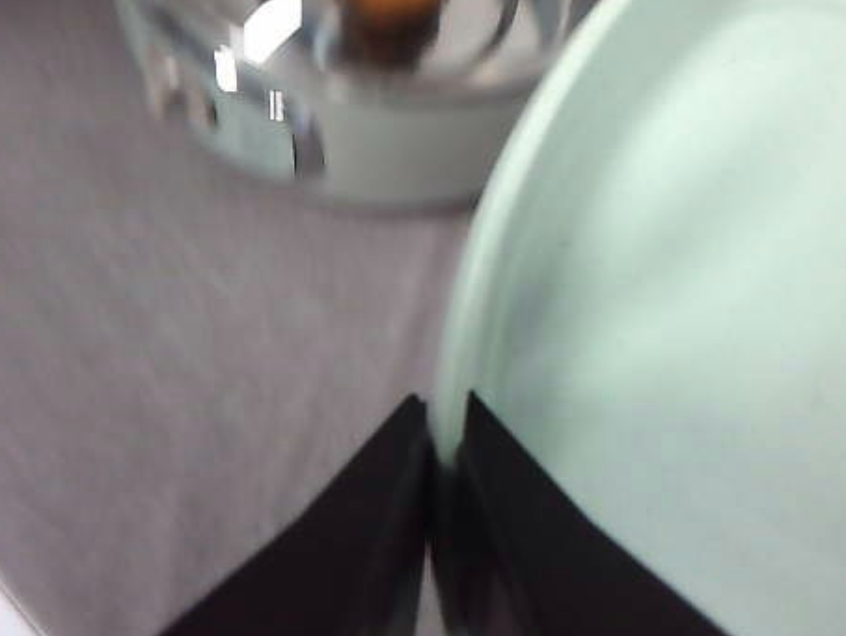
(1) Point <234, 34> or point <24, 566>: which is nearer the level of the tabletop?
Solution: Point <24, 566>
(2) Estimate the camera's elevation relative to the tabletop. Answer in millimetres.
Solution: ~405 mm
